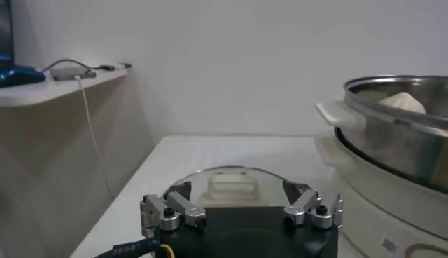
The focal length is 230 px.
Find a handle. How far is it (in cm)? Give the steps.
Position in the image: (339, 116)
Opposite edges: (316, 109), (365, 119)
Apparent size = sqrt((365 - 316)^2 + (119 - 109)^2) = 50 px
Physical size ≈ 7.0 cm
Depth = focal length * physical size / apparent size = 230 * 7.0 / 50 = 32.2 cm
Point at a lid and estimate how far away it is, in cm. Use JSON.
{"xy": [231, 186], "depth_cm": 41.5}
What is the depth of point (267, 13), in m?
0.60
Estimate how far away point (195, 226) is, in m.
0.16
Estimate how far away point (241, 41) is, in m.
0.64
